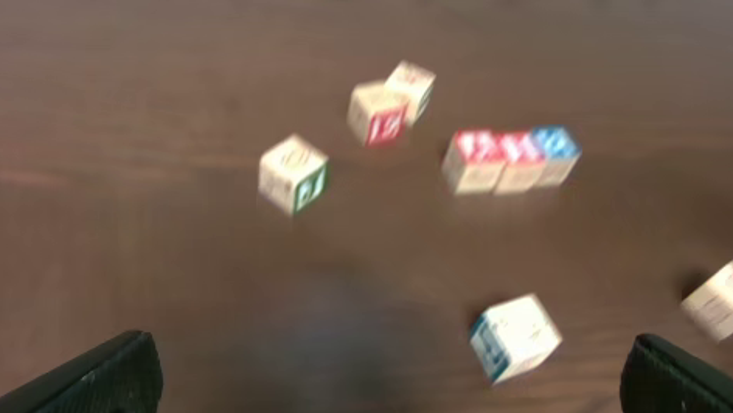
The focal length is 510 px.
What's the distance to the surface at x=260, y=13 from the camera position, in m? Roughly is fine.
0.47 m
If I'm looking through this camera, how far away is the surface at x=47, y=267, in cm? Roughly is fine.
28 cm
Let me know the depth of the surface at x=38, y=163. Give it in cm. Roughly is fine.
32 cm
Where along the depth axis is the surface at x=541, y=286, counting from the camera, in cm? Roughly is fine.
31 cm
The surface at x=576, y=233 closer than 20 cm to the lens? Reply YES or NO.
NO
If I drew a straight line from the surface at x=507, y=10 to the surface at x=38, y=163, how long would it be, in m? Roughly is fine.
0.47 m
